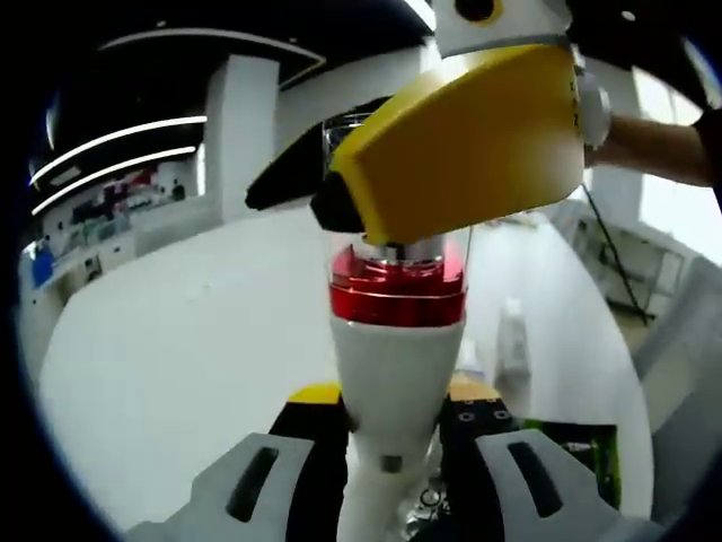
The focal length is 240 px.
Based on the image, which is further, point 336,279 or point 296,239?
point 296,239

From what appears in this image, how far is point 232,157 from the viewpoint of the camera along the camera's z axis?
72.44 inches

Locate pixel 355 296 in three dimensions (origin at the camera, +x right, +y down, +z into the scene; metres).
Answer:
(-0.007, 0.005, 0.062)

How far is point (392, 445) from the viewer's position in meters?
0.081

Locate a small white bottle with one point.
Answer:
[513, 339]

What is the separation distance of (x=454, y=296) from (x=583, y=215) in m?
2.135

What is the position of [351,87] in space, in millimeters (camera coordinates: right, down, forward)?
(-358, -2131, 2039)

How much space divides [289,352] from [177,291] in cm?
28.4

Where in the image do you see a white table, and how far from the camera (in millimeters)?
[192,339], 202 millimeters

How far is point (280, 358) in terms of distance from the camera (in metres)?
0.197

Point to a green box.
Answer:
(575, 452)

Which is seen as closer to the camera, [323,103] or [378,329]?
[378,329]

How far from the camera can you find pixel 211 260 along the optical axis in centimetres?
43.3

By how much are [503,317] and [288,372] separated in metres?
0.208

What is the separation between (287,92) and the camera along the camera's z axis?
92.13 inches

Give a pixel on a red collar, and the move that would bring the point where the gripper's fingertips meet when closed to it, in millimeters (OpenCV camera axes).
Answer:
(397,296), offset (6, -46, -64)

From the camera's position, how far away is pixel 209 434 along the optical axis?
11.0 centimetres

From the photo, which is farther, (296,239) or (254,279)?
(296,239)

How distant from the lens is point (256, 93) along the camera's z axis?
1.692 m

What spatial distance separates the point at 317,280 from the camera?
348mm

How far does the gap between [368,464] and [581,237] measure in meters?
2.129
